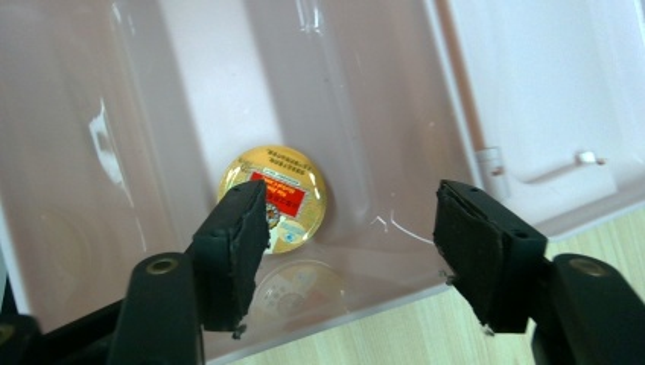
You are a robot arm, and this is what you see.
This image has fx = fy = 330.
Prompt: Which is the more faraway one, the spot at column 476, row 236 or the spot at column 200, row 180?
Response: The spot at column 200, row 180.

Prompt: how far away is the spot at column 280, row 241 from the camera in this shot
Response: About 0.209 m.

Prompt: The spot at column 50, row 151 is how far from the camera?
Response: About 0.215 m.

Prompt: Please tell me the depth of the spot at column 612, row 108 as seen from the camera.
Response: About 0.182 m.

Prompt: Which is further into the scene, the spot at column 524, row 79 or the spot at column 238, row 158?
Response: The spot at column 238, row 158.

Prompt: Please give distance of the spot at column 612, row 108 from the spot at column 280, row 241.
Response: About 0.205 m.

